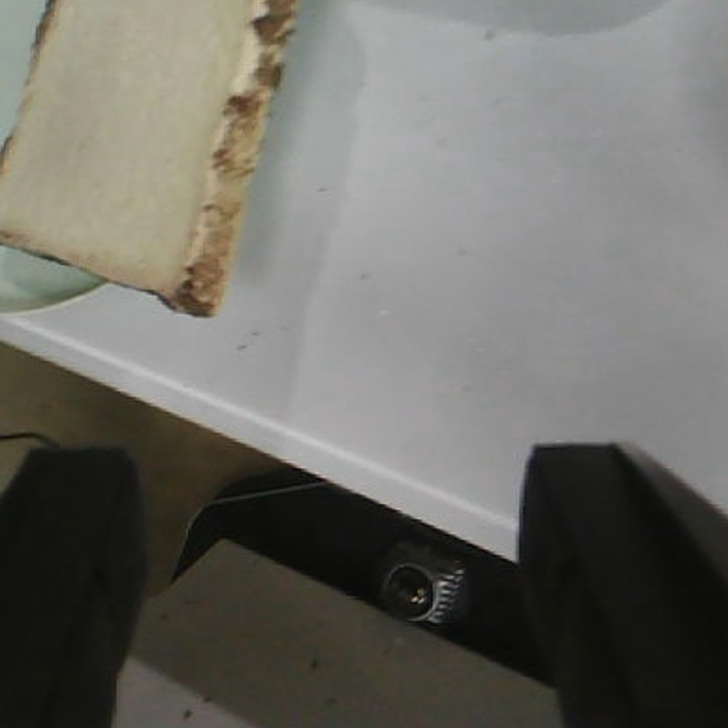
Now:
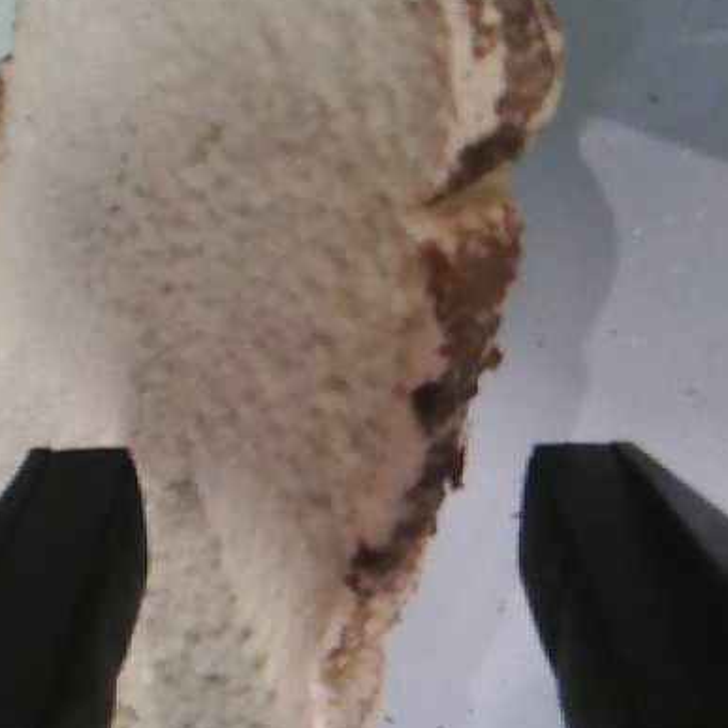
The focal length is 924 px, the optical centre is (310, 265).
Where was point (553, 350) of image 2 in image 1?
[337, 113]
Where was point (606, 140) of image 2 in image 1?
[358, 13]
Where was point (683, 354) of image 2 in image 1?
[396, 103]
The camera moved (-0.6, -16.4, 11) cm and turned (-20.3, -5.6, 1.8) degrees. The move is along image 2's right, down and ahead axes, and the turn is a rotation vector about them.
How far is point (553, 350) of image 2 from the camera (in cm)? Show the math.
In image 1: (337, 113)
Lens distortion: small
Without the rotation = (337, 113) rotated by (20.3, 5.6, -1.8) degrees = (428, -266)
Shift in y = -266 - 350 = -616 px
Pixels from centre = -266 - 265 = -531 px
Depth = (focal length * move down - pixels from centre * move ahead) / shift = (924 * (-16.4) - (-531) * 11) / (-616) = (-15153.6 - (-5841)) / (-616) = -9312.6 / (-616) = 15.1 cm
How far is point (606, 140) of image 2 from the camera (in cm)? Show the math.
In image 1: (358, 13)
Lens distortion: small
Without the rotation = (358, 13) rotated by (20.3, 5.6, -1.8) degrees = (453, -404)
Shift in y = -404 - 140 = -544 px
Pixels from centre = -404 - 265 = -669 px
Depth = (focal length * move down - pixels from centre * move ahead) / shift = (924 * (-16.4) - (-669) * 11) / (-544) = (-15153.6 - (-7359)) / (-544) = -7794.6 / (-544) = 14.3 cm
